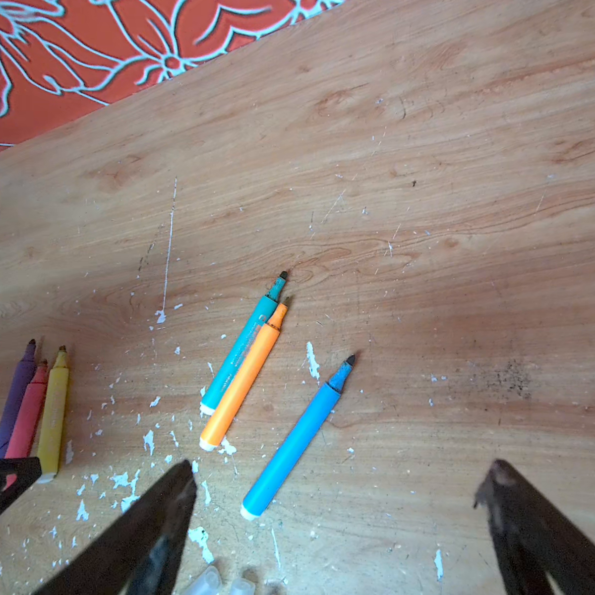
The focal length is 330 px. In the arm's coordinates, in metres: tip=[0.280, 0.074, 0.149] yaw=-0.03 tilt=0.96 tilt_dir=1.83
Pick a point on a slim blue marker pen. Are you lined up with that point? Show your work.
Slim blue marker pen: pixel (297, 437)
Going straight down, the gripper lands at: (415, 464)
Offset right in the picture ≈ -0.077 m
Offset up in the picture ≈ 0.016 m
Picture right, in the arm's axes = (cos(yaw), sin(yaw)) = (cos(-0.03), sin(-0.03)) = (1.000, -0.030)
Picture up, in the arm's axes = (-sin(yaw), cos(yaw)) = (0.030, 1.000)
Move = offset right · picture right + offset up · picture up = -0.077 · (1.000, -0.030) + 0.016 · (0.030, 1.000) = (-0.077, 0.018) m
Target = tip + move = (0.280, 0.074) + (-0.077, 0.018) = (0.203, 0.092) m
Distance to move = √((-0.077)² + 0.018²) = 0.079 m
Lined up (within 0.02 m)? 0.079 ≥ 0.02, so no
